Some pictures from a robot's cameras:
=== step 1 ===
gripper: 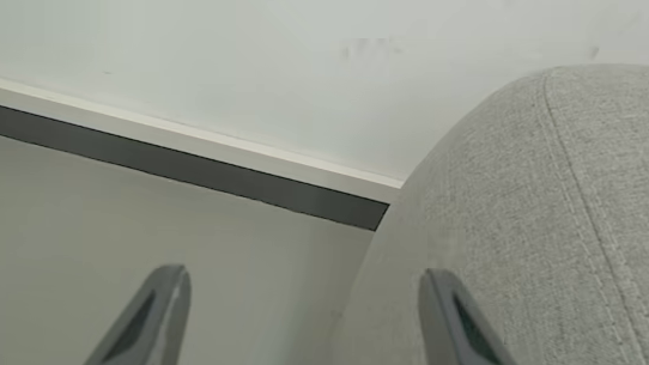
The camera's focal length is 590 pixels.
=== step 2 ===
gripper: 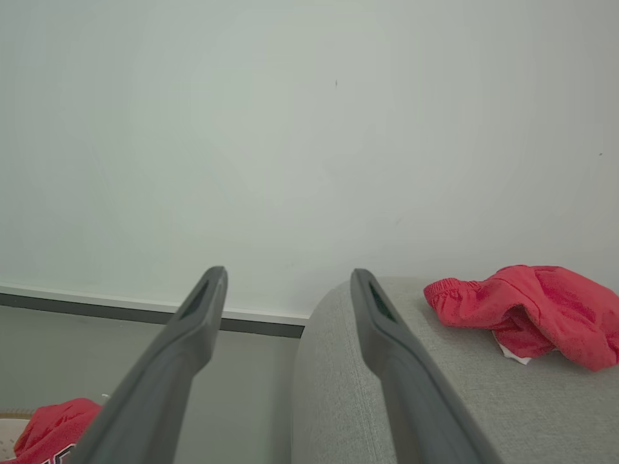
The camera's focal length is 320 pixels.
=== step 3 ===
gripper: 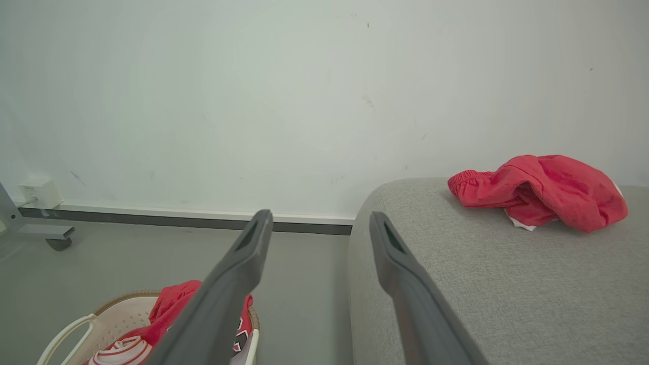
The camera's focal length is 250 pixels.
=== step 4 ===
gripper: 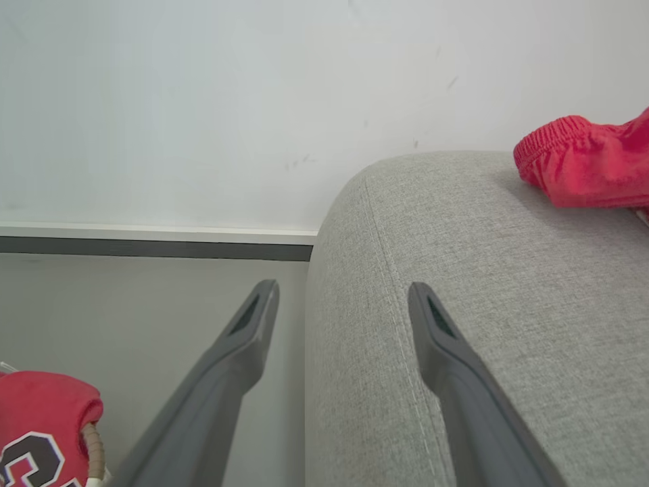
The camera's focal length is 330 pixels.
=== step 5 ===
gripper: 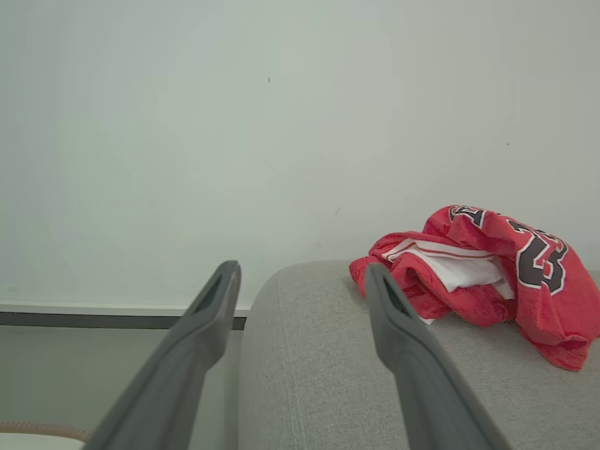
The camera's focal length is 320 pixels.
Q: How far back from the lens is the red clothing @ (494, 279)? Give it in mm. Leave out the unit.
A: 337
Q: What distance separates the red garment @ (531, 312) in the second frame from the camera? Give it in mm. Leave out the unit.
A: 279
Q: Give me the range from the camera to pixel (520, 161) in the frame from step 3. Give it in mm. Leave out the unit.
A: 301
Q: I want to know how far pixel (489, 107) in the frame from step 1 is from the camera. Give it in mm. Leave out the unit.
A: 294
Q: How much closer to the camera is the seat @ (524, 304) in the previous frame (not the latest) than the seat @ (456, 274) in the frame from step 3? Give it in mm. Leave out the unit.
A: 124
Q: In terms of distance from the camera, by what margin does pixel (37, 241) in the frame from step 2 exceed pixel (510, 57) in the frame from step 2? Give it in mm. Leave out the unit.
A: 102
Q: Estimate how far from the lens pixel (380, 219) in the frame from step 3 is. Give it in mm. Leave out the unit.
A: 101
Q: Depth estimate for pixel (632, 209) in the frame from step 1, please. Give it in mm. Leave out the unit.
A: 188
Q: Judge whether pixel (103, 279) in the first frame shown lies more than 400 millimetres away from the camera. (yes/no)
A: Yes
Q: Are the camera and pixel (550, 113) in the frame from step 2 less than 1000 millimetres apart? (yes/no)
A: Yes
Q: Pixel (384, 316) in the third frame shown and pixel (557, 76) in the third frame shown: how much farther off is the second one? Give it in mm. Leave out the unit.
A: 283
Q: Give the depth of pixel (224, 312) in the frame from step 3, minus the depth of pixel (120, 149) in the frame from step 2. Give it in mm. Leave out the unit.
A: -545
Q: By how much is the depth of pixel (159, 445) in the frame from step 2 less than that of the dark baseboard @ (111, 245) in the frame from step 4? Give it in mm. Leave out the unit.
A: 582
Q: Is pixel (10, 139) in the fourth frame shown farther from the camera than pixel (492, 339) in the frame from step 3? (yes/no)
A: Yes
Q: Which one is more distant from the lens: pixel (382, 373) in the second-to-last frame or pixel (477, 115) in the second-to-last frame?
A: pixel (477, 115) in the second-to-last frame
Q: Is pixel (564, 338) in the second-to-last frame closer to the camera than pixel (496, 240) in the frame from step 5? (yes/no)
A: Yes
